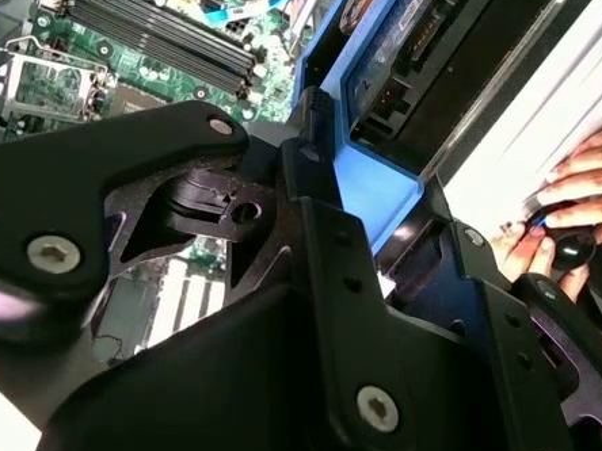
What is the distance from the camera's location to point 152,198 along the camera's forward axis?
103mm

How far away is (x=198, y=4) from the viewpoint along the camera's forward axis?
363mm

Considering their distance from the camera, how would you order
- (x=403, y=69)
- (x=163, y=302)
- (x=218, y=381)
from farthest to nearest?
(x=163, y=302), (x=403, y=69), (x=218, y=381)

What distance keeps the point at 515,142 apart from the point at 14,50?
400 millimetres

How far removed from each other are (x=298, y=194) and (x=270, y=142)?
25 millimetres

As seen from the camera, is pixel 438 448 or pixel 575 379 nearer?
pixel 438 448

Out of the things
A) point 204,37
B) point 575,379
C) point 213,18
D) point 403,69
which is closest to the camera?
point 575,379

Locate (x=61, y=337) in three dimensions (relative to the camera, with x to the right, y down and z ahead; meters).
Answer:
(-0.030, 0.014, 0.069)

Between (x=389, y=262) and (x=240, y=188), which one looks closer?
(x=240, y=188)

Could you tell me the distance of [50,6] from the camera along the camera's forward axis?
352mm

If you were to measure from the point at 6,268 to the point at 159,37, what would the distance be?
35.0cm

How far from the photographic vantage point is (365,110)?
0.470 ft

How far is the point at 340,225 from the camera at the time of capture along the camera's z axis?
3.71 inches

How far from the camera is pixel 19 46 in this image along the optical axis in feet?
1.244

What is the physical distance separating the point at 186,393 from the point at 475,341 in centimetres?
5.2

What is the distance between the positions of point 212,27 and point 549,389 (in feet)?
1.149

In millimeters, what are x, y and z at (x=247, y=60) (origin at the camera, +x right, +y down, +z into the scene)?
(-39, -121, 388)

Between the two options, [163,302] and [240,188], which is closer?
[240,188]

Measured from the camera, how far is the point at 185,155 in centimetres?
9.6

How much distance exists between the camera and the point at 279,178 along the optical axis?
0.109 meters

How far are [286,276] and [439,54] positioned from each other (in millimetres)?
77

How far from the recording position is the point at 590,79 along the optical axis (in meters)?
0.421

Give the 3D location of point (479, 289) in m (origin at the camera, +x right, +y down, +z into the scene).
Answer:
(0.034, 0.012, 0.101)
